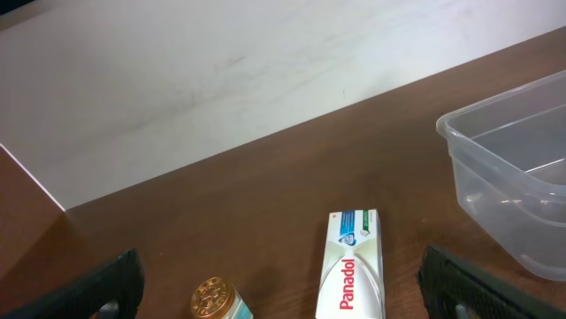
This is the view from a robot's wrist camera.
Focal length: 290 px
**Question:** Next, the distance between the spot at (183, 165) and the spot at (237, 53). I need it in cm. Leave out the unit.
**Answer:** 27.3

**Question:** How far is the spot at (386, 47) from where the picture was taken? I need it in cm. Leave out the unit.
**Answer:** 57.3

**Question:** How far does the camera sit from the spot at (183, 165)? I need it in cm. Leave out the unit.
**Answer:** 64.8

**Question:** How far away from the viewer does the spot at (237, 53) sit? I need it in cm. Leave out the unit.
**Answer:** 55.5

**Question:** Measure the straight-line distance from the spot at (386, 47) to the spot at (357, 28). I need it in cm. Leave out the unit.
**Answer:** 7.1

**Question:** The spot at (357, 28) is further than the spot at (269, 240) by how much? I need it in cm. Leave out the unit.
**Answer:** 19.9

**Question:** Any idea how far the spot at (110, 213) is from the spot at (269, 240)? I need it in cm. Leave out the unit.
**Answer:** 40.2

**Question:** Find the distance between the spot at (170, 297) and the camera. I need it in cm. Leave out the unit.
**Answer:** 33.3

